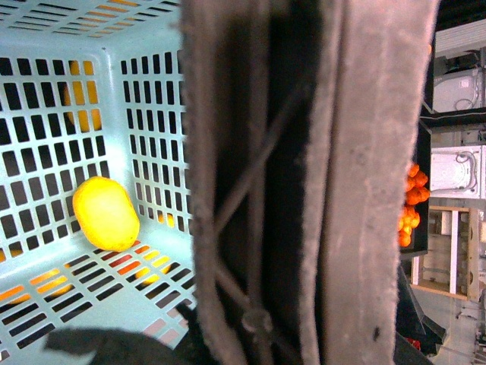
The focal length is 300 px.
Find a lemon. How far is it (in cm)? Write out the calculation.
Pixel: (107, 214)
Endpoints: (89, 179), (123, 250)
Apparent size = sqrt((123 - 89)^2 + (250 - 179)^2) = 79 px
Real size: about 8.0 cm
Distance = focal length * real size / apparent size = 300 * 8.0 / 79 = 30.4 cm
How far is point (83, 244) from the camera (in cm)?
32.0
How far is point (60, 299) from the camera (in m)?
0.262
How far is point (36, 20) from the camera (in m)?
0.204
